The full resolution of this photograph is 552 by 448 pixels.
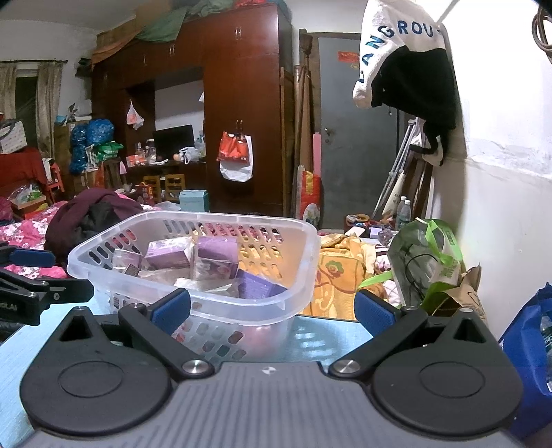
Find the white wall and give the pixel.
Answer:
(511, 224)

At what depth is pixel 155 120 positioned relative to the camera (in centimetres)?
307.4

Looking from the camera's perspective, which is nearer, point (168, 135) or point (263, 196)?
point (263, 196)

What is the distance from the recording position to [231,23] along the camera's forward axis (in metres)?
1.918

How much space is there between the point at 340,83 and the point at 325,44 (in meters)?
0.463

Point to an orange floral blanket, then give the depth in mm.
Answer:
[340,279], 808 mm

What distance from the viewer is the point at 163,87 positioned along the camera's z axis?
2829 millimetres

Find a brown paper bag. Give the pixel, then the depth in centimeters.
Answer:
(462,293), 60.8 centimeters

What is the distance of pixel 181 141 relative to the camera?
280.7 centimetres

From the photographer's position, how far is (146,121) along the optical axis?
2938 mm

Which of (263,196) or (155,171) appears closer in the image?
(263,196)

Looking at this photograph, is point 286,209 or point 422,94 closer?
point 422,94

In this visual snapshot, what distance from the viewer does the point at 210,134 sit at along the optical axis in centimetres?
241.4

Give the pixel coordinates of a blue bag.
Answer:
(531,362)

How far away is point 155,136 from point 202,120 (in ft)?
2.128

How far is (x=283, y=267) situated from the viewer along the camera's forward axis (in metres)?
0.367

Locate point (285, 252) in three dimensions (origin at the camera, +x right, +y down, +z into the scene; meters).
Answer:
(0.017, 0.033, 0.357)

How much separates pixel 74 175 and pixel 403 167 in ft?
11.872

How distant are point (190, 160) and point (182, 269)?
8.247ft

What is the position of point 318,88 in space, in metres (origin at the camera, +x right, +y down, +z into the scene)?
(0.468, -1.439, 2.317)

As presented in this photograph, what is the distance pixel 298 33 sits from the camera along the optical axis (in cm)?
227.6

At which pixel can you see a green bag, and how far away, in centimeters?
[428, 262], 80.0 centimeters
